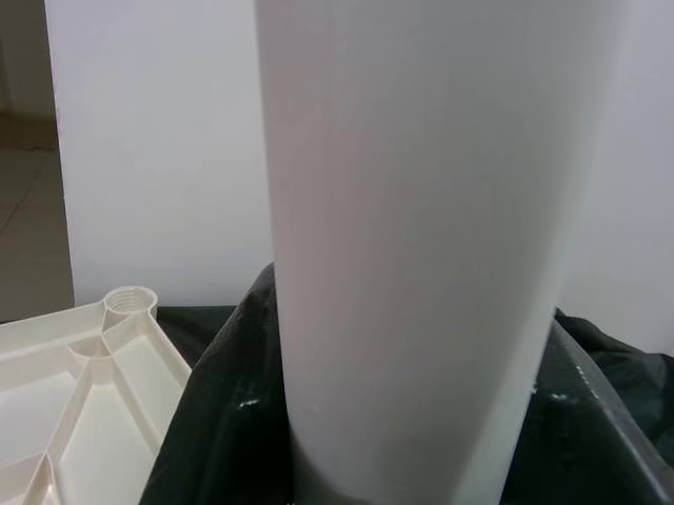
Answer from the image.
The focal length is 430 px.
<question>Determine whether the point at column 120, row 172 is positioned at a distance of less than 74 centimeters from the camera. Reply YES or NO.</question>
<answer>YES</answer>
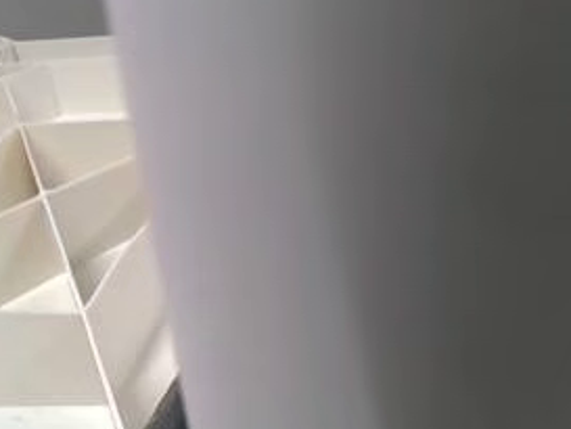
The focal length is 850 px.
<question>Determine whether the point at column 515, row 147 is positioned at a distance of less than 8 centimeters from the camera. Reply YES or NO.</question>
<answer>YES</answer>
